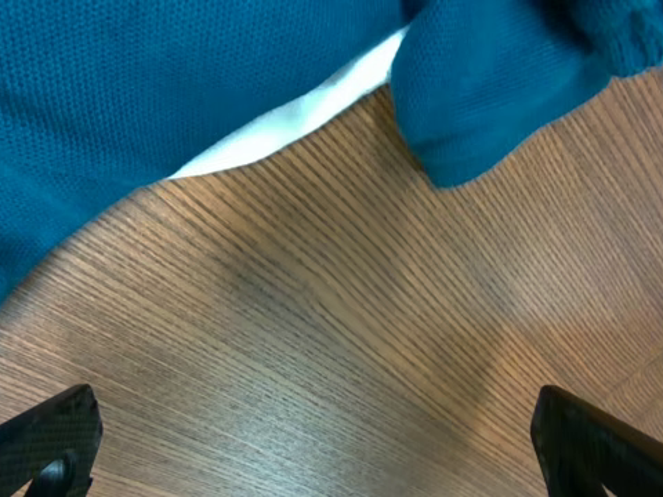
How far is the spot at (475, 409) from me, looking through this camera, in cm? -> 19.7 cm
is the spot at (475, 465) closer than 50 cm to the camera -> yes
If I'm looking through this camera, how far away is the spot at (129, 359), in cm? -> 14.1 cm
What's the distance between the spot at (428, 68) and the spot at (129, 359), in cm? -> 12.2 cm
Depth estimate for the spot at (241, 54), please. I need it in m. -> 0.090 m
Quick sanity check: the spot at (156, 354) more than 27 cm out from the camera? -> no
